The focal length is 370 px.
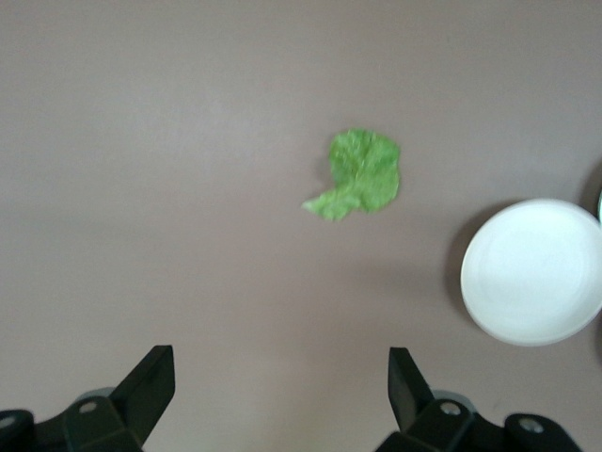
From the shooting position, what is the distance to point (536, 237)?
22.20 inches

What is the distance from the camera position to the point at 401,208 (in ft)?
1.914

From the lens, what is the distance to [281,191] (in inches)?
23.25

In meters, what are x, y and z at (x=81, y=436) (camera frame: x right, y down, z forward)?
(-0.058, 0.054, 0.094)

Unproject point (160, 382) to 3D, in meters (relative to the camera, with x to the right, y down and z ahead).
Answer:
(-0.055, 0.058, 0.138)

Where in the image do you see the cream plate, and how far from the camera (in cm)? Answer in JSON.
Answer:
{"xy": [531, 271], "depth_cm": 57.2}

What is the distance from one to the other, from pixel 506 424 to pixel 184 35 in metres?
0.629

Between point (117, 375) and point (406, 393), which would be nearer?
point (406, 393)

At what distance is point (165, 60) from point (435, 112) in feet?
1.403

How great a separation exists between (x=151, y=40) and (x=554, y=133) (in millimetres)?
636

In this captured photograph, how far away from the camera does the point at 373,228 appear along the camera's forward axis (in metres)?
0.591

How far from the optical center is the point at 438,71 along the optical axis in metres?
0.546

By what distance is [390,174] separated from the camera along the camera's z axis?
0.571 m

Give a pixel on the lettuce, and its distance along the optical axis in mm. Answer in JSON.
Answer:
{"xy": [356, 174], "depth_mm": 572}

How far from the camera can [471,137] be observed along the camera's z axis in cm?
55.8

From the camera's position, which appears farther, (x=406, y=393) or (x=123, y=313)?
(x=123, y=313)

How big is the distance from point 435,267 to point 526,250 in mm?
139

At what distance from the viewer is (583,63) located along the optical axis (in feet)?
1.744
